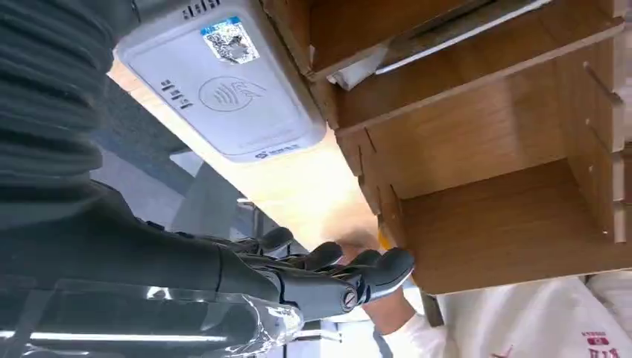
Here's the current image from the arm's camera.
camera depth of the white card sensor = 185 mm
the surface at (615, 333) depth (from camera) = 624 mm
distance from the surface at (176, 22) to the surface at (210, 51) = 21 mm
